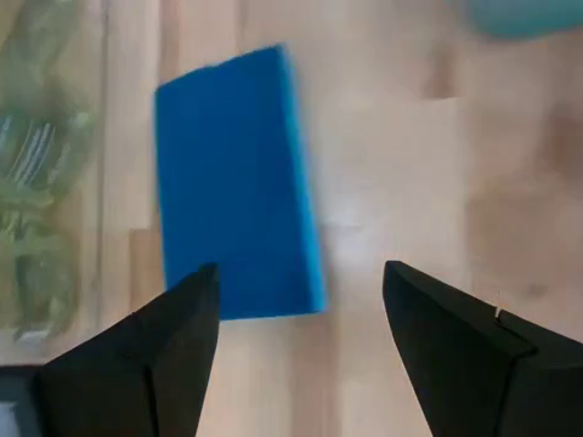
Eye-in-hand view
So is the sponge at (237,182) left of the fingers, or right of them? The answer is left.
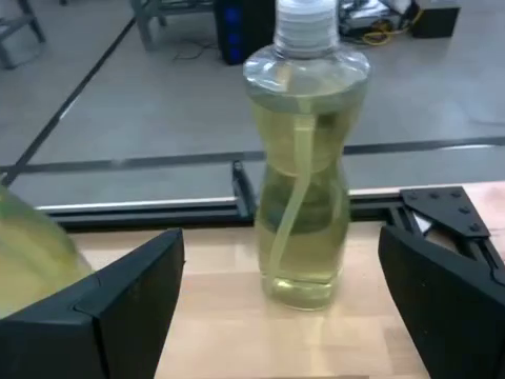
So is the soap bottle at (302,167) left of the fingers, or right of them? The answer is right.
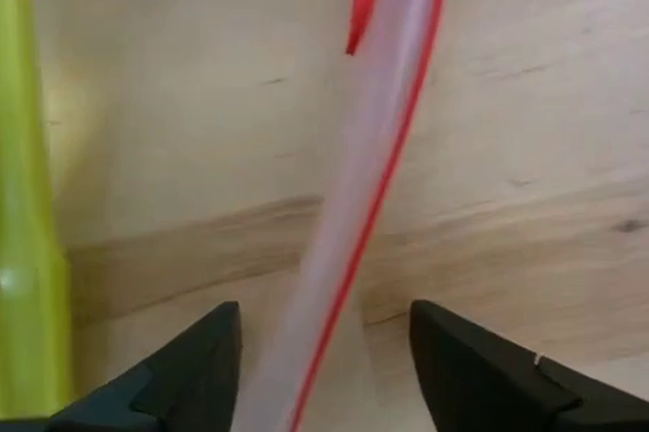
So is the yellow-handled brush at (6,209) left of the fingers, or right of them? The answer is left.
